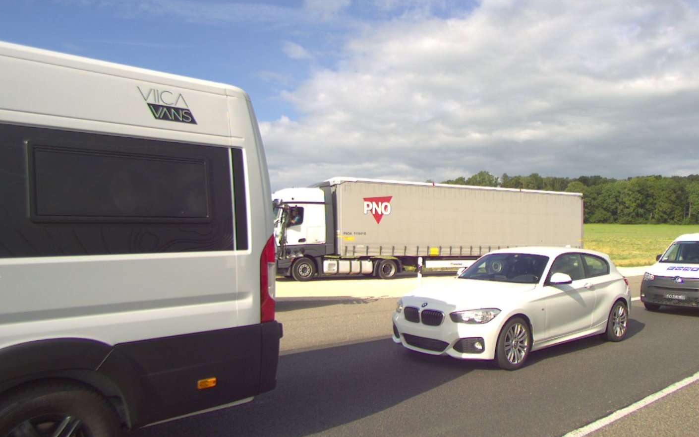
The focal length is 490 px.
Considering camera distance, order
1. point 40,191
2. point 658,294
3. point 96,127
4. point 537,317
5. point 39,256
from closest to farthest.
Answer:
point 39,256
point 96,127
point 40,191
point 537,317
point 658,294

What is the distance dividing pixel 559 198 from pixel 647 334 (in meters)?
18.0

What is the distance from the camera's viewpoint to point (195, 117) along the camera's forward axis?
3.21 m

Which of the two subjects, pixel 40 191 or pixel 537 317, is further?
pixel 537 317

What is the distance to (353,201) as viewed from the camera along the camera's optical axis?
2038 cm

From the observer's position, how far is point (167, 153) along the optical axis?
312cm

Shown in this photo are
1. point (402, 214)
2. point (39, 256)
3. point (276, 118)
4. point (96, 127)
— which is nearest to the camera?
point (39, 256)

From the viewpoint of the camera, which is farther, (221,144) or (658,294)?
(658,294)

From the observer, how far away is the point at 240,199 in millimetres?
3352

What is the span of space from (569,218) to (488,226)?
5.13 metres

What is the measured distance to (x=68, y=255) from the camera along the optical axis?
2.75m

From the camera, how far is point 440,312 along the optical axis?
5.60m

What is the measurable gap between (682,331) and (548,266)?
11.2 ft

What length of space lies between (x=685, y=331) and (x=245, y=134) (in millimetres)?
8137

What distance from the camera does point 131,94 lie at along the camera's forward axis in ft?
10.1

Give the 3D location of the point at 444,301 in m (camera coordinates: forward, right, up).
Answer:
(5.76, 1.14, -0.96)

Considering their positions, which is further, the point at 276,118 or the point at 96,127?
the point at 276,118

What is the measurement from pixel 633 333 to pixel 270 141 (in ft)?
23.3

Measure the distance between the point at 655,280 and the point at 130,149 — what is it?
1056cm

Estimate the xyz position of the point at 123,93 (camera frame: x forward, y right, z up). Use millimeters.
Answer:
(3041, -1312, 700)

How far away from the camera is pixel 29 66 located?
9.16ft

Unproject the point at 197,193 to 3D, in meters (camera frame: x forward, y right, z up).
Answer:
(3.23, -0.96, 0.15)

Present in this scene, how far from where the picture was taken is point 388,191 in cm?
2093
